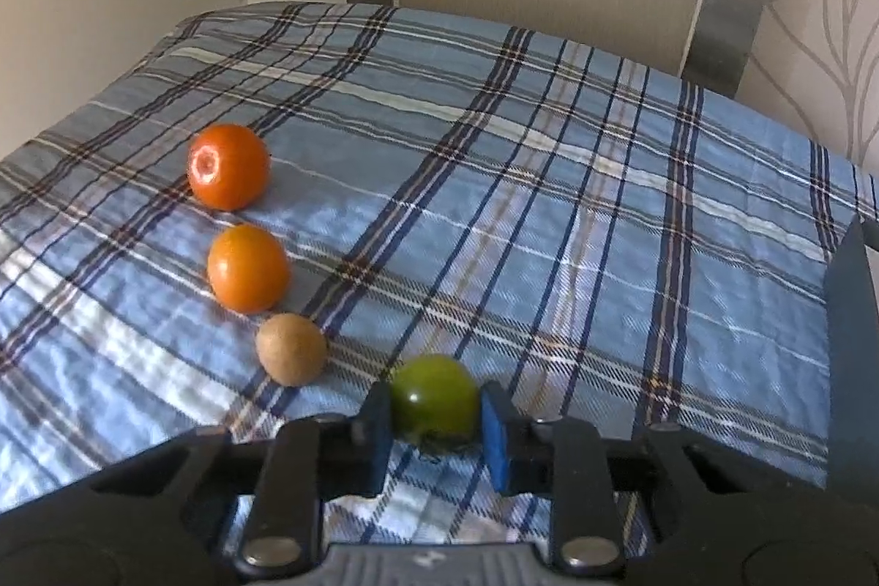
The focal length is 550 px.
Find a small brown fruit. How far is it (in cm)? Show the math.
Position in the image: (291, 345)
Edge pixels: (291, 313), (291, 386)
Size in pixels = 386 - 313 = 73 px
Physical size: about 2.3 cm
Depth = focal length * physical size / size in pixels = 550 * 2.3 / 73 = 17.3 cm
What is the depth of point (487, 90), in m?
0.332
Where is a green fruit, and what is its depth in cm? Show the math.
Position in the image: (433, 392)
Edge pixels: (435, 354), (435, 452)
Size in pixels = 452 - 354 = 98 px
Physical size: about 2.6 cm
Depth = focal length * physical size / size in pixels = 550 * 2.6 / 98 = 14.6 cm
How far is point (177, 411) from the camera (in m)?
0.160
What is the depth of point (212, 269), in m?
0.185
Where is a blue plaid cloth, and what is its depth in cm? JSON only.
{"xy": [539, 209], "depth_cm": 25.3}
